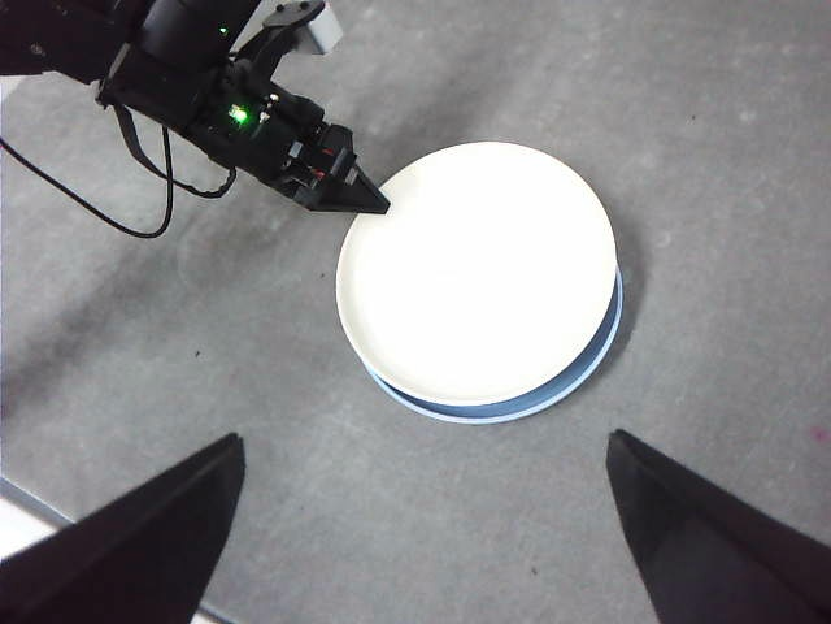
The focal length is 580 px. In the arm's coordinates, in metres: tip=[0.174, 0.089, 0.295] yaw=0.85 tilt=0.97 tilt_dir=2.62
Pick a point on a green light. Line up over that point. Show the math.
Green light: pixel (238, 113)
Going straight down, the gripper lands at: (549, 603)
Error right in the picture ~ -0.149 m
Error up in the picture ~ 0.262 m
Picture right, in the arm's axes = (cos(yaw), sin(yaw)) = (cos(0.85), sin(0.85)) = (0.660, 0.751)
Picture up, in the arm's axes = (-sin(yaw), cos(yaw)) = (-0.751, 0.660)
Move = error right * picture right + error up * picture up = -0.149 * (0.660, 0.751) + 0.262 * (-0.751, 0.660) = (-0.295, 0.061) m
Target = tip + move = (0.174, 0.089) + (-0.295, 0.061) = (-0.121, 0.150) m
Length of the move = sqrt((-0.295)**2 + 0.061**2) = 0.301 m
Lined up to begin with (within 0.02 m)? 0.301 >= 0.02, so no
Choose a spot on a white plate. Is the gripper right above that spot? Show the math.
White plate: pixel (474, 289)
Going straight down, the gripper lands at: (549, 603)
Error right in the picture ~ -0.029 m
Error up in the picture ~ 0.204 m
Picture right, in the arm's axes = (cos(yaw), sin(yaw)) = (cos(0.85), sin(0.85)) = (0.660, 0.751)
Picture up, in the arm's axes = (-sin(yaw), cos(yaw)) = (-0.751, 0.660)
Move = error right * picture right + error up * picture up = -0.029 * (0.660, 0.751) + 0.204 * (-0.751, 0.660) = (-0.172, 0.113) m
Target = tip + move = (0.174, 0.089) + (-0.172, 0.113) = (0.002, 0.202) m
Length of the move = sqrt((-0.172)**2 + 0.113**2) = 0.206 m
Lined up (within 0.02 m)? 0.206 >= 0.02, so no
